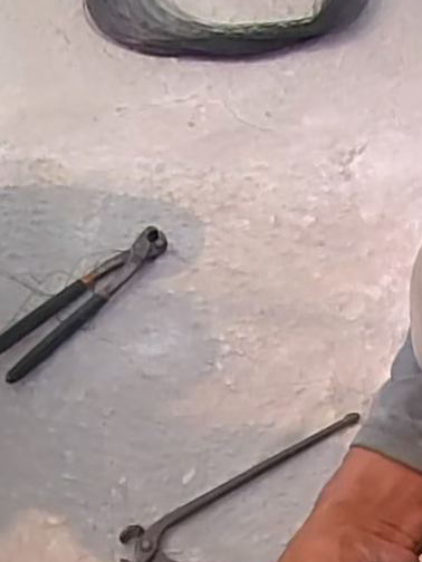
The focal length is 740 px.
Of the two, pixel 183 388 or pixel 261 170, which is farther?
pixel 261 170

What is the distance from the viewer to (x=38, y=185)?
2.996 feet

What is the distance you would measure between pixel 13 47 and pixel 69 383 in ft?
1.930

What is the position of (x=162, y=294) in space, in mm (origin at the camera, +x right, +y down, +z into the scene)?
(-51, 16, 790)

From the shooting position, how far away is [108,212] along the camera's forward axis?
0.872m

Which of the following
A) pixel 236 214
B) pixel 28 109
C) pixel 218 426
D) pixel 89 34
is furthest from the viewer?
pixel 89 34

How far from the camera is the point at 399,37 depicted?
3.420 feet

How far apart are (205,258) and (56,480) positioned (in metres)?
0.289

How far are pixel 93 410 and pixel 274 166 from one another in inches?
14.79

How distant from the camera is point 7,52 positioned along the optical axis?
1.091 metres

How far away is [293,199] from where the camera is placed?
2.832 feet

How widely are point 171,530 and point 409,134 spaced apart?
56.7 centimetres

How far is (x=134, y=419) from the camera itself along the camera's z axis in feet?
2.285

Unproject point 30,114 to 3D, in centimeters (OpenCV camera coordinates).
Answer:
(-22.9, -21.0, 99.3)

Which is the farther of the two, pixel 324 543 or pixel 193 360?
pixel 193 360

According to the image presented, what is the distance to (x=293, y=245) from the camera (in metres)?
0.823

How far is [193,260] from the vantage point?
2.668ft

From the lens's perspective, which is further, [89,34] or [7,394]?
[89,34]

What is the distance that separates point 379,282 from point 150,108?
0.391 m

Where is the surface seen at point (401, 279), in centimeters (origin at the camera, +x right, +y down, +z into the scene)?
(20.1, -0.1, 77.9)

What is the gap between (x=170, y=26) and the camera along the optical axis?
1.084 meters

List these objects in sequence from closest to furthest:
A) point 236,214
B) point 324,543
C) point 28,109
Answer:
point 324,543
point 236,214
point 28,109

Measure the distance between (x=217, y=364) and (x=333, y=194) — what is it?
0.260 m
